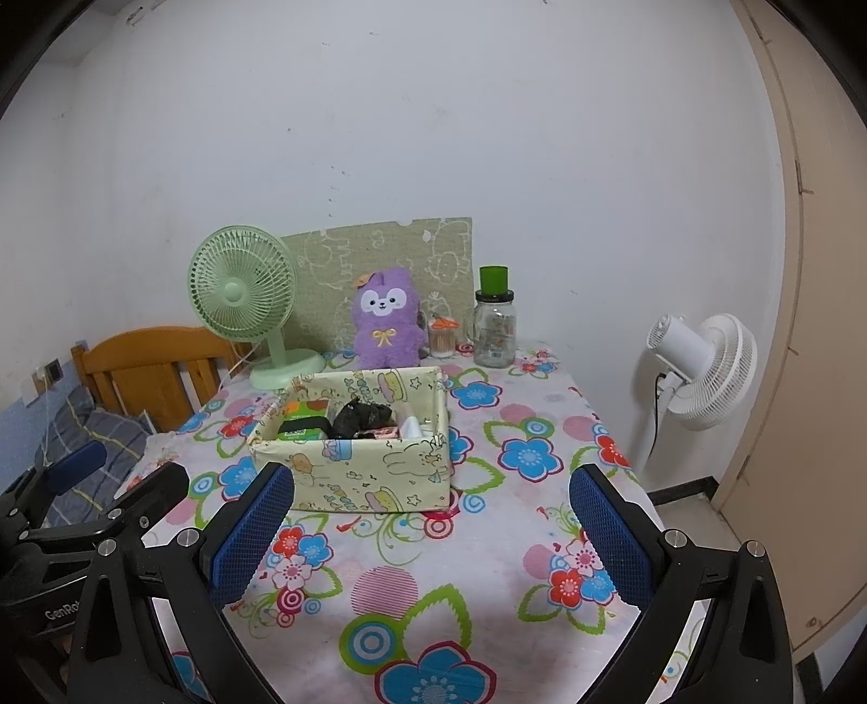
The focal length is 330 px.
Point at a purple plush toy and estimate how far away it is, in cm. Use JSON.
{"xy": [389, 336], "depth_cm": 62.4}
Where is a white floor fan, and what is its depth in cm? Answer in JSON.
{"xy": [711, 360], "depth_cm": 54.5}
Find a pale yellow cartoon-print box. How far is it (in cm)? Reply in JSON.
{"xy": [401, 475], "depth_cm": 29.9}
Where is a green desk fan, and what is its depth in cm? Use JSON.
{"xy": [242, 282], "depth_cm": 48.3}
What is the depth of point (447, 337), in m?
0.679
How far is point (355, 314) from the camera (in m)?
0.662
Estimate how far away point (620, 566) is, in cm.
6.8
